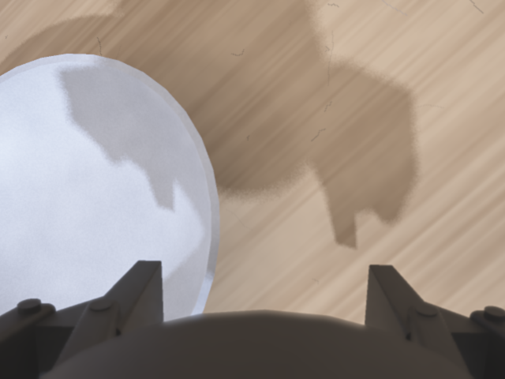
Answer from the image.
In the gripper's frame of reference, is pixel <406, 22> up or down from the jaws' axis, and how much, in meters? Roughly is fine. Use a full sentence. In the end effector frame, the vertical misalignment between the approach axis and pixel <406, 22> is 0.08 m up.
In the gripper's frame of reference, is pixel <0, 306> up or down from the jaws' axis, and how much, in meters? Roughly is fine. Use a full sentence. In the end effector frame, the vertical misalignment between the approach axis and pixel <0, 306> is 0.03 m down.
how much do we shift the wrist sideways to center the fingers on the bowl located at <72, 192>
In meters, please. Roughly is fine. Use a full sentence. Measured left/right from the fingertips, the bowl sits 0.08 m left.
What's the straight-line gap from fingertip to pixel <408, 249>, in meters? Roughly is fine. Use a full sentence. Measured at the fingertips, my distance to pixel <408, 249> is 0.06 m.
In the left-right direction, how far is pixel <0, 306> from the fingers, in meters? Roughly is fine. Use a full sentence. With respect to the gripper tips, the lateral displacement of pixel <0, 306> is 0.11 m left.
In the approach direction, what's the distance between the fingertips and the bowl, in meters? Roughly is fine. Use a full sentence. The approach depth from the fingertips to the bowl is about 0.07 m.
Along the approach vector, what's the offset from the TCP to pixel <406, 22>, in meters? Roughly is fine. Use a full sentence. The along-axis distance from the fingertips to pixel <406, 22> works out to 0.06 m.
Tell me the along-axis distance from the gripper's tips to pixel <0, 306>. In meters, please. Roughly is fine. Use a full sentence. The gripper's remaining advance to be level with pixel <0, 306> is 0.05 m.
